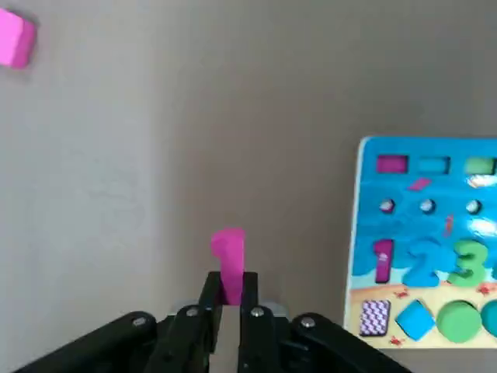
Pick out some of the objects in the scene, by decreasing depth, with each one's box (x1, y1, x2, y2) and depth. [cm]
- green round block: [436, 301, 482, 343], 25.0 cm
- blue square block: [395, 300, 435, 341], 24.9 cm
- green number three: [448, 240, 488, 287], 24.3 cm
- blue number two: [402, 239, 457, 288], 24.1 cm
- blue puzzle board: [344, 137, 497, 348], 23.6 cm

